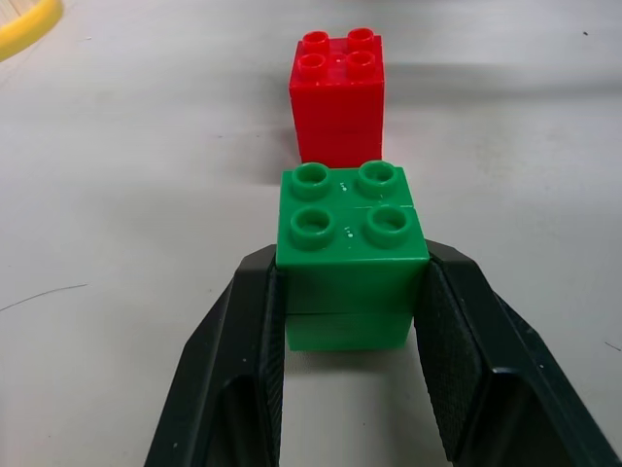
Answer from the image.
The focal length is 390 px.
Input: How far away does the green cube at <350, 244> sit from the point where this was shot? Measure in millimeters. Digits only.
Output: 83
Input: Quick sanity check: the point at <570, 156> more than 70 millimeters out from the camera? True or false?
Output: true
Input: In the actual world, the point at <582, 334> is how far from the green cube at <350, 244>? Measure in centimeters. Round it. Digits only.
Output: 7
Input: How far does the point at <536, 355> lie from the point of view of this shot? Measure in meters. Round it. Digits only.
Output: 0.06
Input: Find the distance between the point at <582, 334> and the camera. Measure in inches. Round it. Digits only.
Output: 4
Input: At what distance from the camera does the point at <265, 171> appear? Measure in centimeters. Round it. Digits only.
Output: 15
